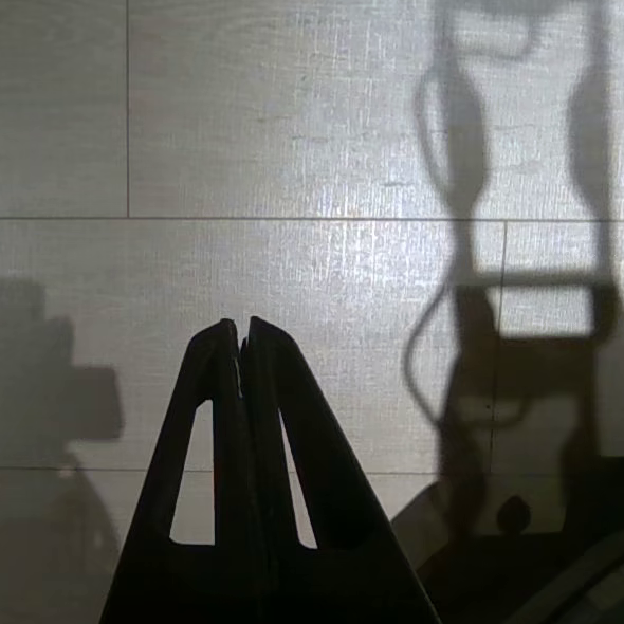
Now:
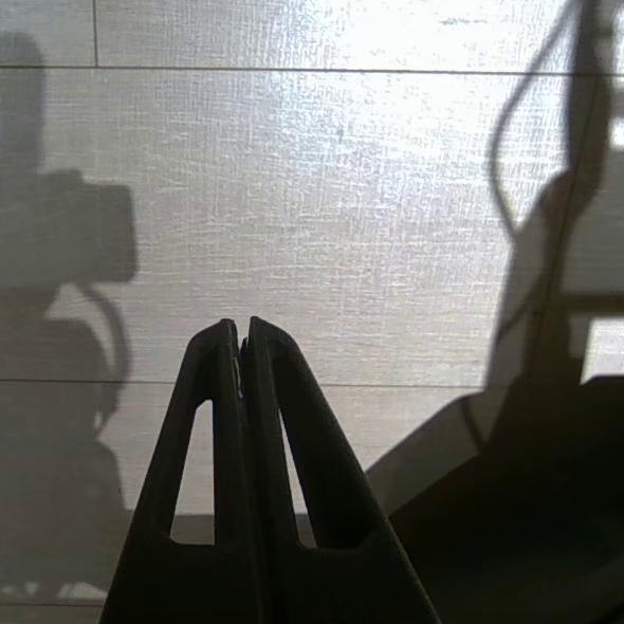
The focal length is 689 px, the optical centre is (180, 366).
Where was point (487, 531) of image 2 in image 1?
[473, 613]
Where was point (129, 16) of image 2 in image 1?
[153, 183]
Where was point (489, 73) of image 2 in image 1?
[423, 219]
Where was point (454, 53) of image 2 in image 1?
[394, 206]
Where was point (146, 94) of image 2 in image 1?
[164, 237]
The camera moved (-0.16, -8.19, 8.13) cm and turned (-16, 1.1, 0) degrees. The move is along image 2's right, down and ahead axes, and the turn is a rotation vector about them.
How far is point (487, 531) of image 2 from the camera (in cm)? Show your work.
Match in image 1: (473, 613)
Lens distortion: small
Corrected for the turn = (473, 613) rotated by (16, -1.1, 0) degrees = (441, 410)
Shift in y = 410 - 531 = -121 px
Pixels from centre = 410 - 366 = 44 px
Depth = (focal length * move down - pixels from centre * move ahead) / shift = (689 * (-8.19) - 44 * 8.13) / (-121) = (-5642.91 - 357.72) / (-121) = -6000.63 / (-121) = 49.6 cm
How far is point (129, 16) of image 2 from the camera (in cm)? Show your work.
Match in image 1: (153, 183)
Lens distortion: small
Corrected for the turn = (153, 183) rotated by (16, -1.1, 0) degrees = (135, -46)
Shift in y = -46 - 16 = -62 px
Pixels from centre = -46 - 366 = -412 px
Depth = (focal length * move down - pixels from centre * move ahead) / shift = (689 * (-8.19) - (-412) * 8.13) / (-62) = (-5642.91 - (-3349.56)) / (-62) = -2293.35 / (-62) = 37.0 cm
